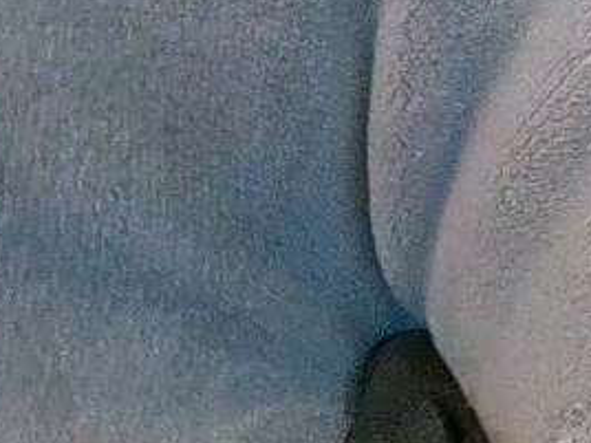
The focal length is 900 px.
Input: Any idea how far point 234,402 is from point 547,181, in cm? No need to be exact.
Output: 4cm
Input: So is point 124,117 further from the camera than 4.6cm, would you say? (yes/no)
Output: yes
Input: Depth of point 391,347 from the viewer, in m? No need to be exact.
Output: 0.09m
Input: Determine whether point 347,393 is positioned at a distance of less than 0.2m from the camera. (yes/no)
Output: yes
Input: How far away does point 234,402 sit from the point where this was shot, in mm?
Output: 91mm
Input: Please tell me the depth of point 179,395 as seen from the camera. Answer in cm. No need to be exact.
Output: 9cm
